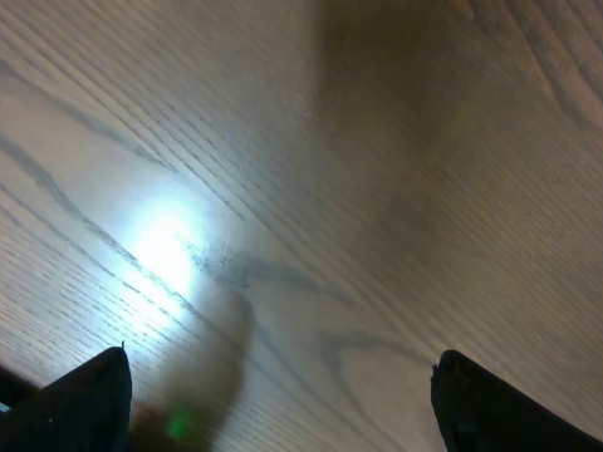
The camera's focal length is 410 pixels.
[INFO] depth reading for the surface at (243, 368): 30.0 centimeters
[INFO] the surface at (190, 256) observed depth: 27.2 centimeters
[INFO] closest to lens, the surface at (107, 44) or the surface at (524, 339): The surface at (107, 44)
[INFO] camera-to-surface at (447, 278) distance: 28.9 centimeters
